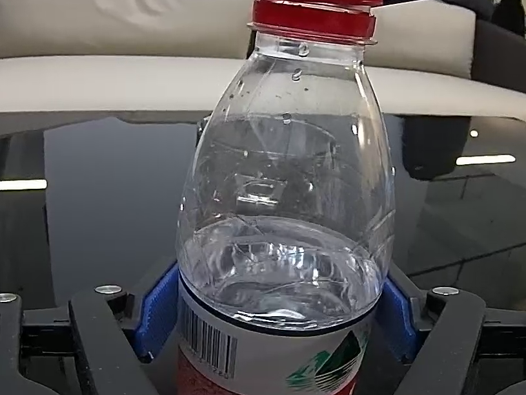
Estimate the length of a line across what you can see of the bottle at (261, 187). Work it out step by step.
True size ≈ 5.2 cm
Edges: (184, 187), (392, 187)
Apparent size = 392 − 184 = 208 px
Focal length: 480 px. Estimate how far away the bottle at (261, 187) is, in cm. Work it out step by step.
Depth = focal length × true size ÷ apparent size = 480 × 5.2 ÷ 208 = 12.0 cm
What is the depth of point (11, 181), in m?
0.334
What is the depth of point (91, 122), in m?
0.508
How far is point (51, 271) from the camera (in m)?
0.241
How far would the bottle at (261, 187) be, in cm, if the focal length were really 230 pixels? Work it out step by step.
Depth = focal length × true size ÷ apparent size = 230 × 5.2 ÷ 208 = 5.8 cm
